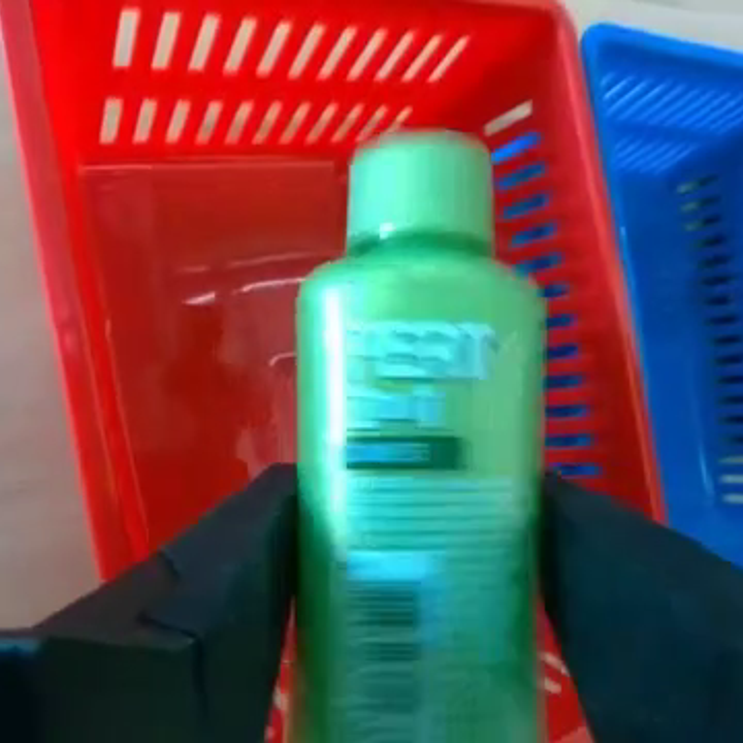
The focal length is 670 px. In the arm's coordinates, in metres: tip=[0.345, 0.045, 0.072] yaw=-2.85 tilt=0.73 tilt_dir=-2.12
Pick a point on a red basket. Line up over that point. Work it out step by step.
Red basket: pixel (203, 104)
Where the gripper would land: (248, 482)
Gap right in the picture ≈ -0.020 m
Gap up in the picture ≈ 0.081 m
Picture right, in the arm's axes = (cos(yaw), sin(yaw)) = (cos(-2.85), sin(-2.85)) = (-0.958, -0.287)
Picture up, in the arm's axes = (-sin(yaw), cos(yaw)) = (0.287, -0.958)
Move = gap right · picture right + gap up · picture up = -0.020 · (-0.958, -0.287) + 0.081 · (0.287, -0.958) = (0.042, -0.072) m
New position = tip + move = (0.345, 0.045) + (0.042, -0.072) = (0.387, -0.027) m
Length of the move = √(0.042² + (-0.072)²) = 0.083 m
Lined up already (within 0.02 m)? 0.083 ≥ 0.02, so no
